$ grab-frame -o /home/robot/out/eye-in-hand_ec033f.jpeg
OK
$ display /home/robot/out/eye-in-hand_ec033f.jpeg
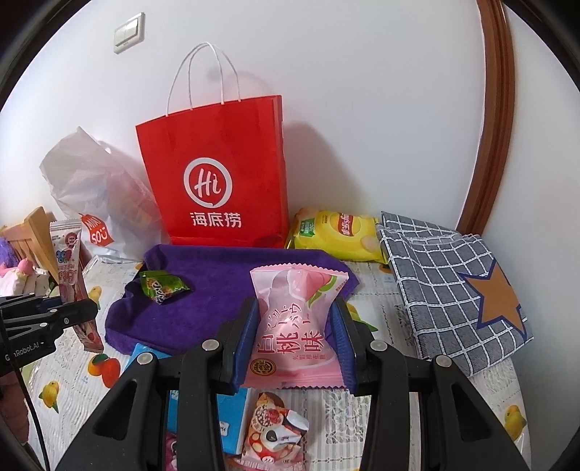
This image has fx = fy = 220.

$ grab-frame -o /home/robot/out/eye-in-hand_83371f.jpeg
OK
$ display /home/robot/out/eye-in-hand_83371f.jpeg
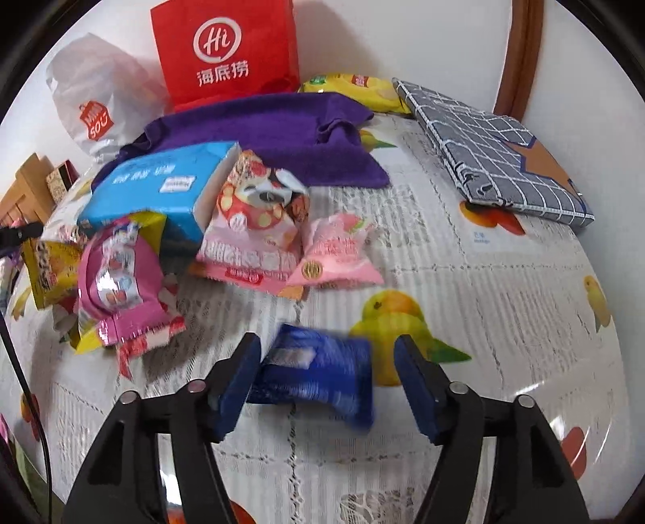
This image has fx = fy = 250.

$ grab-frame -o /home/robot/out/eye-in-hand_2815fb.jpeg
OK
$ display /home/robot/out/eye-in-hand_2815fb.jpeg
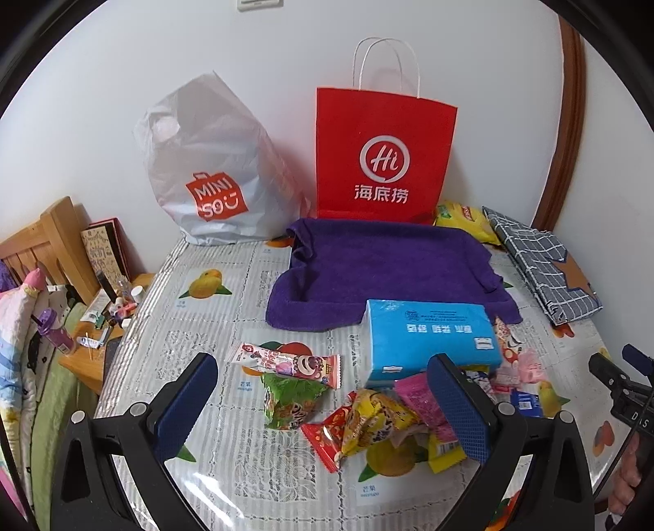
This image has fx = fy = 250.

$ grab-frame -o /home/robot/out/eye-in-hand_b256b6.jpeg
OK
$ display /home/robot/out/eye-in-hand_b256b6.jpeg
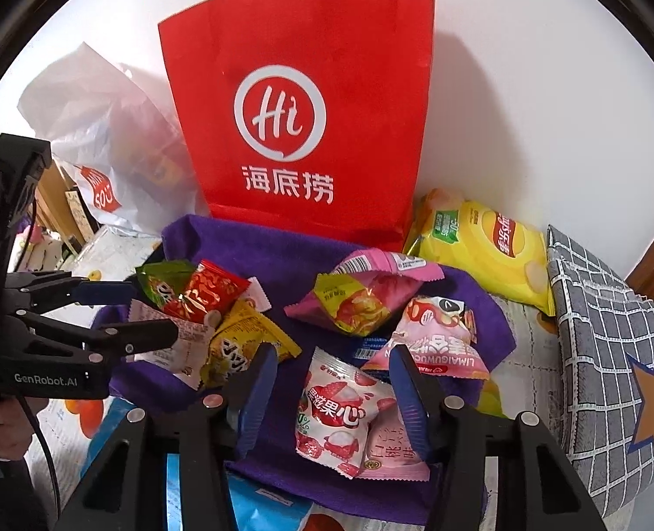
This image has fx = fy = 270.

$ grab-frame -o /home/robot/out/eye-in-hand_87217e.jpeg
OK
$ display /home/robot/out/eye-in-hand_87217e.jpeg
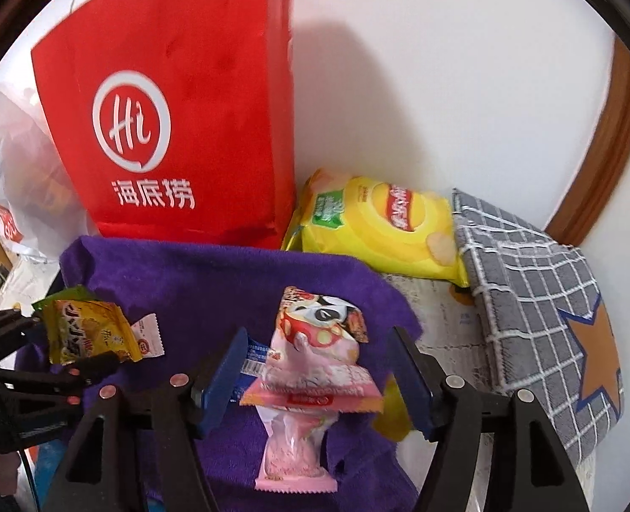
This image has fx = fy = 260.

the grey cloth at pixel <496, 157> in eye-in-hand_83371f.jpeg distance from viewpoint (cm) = 23.7
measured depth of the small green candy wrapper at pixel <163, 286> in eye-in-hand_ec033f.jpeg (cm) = 30.3
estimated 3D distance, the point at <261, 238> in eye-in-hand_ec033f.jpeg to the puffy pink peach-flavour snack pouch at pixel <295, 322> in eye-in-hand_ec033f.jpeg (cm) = 27.3
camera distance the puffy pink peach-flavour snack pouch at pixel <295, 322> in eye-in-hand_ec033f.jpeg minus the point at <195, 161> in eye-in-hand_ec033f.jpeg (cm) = -18.6
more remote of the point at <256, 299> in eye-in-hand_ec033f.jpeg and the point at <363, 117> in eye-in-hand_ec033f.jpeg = point at <363, 117> in eye-in-hand_ec033f.jpeg
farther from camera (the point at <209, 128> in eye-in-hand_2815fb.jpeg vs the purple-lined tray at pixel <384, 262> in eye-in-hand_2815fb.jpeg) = purple-lined tray at pixel <384, 262> in eye-in-hand_2815fb.jpeg
